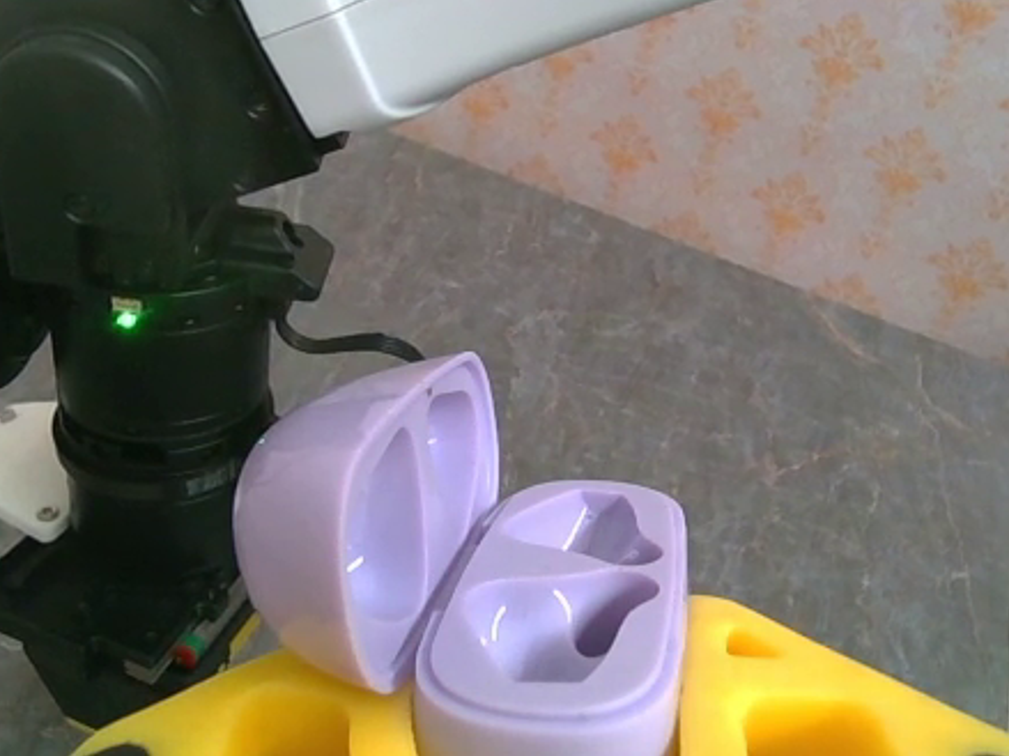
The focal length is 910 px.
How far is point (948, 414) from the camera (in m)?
0.577
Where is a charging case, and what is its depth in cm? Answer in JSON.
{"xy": [550, 706], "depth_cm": 6.2}
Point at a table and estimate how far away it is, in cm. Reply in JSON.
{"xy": [853, 430], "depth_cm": 54.7}
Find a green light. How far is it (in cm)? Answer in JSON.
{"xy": [125, 315], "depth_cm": 21.9}
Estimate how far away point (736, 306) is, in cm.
64.0
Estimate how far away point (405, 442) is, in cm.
7.9
